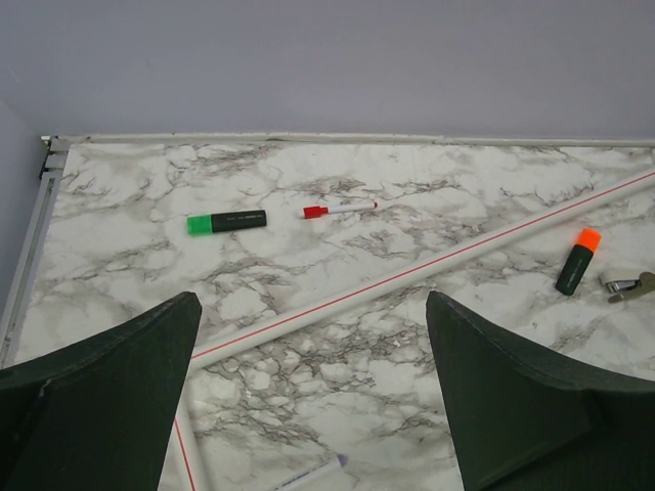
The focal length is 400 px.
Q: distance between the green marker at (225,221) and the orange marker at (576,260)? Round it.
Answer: 48 centimeters.
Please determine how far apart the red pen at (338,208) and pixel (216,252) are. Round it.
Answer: 18 centimeters.
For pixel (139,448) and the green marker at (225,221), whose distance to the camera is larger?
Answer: The green marker at (225,221).
